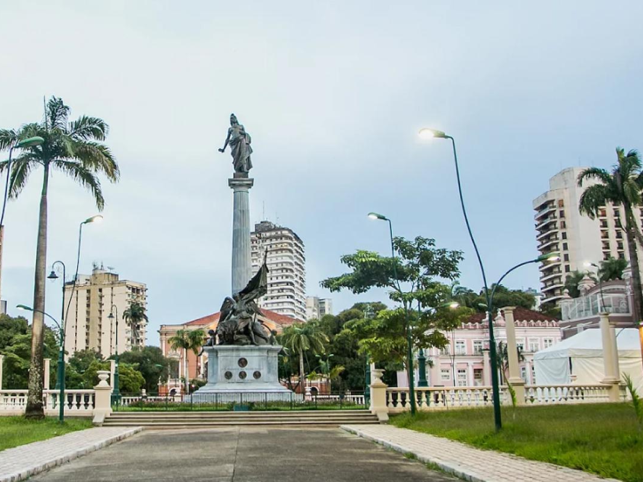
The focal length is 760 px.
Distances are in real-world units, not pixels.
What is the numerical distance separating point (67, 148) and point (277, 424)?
40.2ft

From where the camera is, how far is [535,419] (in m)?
20.5

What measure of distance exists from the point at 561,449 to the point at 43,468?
8.99 metres

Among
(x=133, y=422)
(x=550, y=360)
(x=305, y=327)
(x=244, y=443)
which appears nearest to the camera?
(x=244, y=443)

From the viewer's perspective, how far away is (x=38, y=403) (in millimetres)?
24864

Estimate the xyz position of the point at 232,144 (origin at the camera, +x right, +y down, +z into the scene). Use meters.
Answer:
(-4.60, -4.98, 38.92)

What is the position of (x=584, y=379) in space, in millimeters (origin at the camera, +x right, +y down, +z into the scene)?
(12664, 6732, 38614)

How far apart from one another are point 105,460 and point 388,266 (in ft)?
126

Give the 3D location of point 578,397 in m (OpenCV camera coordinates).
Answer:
(10.10, 6.24, 31.50)

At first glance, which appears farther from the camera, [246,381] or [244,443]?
[246,381]

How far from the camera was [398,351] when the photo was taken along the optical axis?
135 ft

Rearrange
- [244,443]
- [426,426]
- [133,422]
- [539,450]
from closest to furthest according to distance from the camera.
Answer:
[539,450], [244,443], [426,426], [133,422]

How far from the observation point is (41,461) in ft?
43.2

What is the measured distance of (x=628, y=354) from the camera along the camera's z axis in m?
39.3

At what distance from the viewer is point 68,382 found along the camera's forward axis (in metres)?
66.3

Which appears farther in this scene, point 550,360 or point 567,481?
point 550,360

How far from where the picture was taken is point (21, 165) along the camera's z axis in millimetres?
27033

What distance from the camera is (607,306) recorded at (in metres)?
63.8

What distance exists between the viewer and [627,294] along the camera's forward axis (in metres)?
63.3

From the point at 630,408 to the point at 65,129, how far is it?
2190 centimetres

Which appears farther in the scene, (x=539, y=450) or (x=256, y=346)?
(x=256, y=346)

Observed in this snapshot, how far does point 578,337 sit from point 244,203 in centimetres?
1872

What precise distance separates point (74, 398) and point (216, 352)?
23.8ft
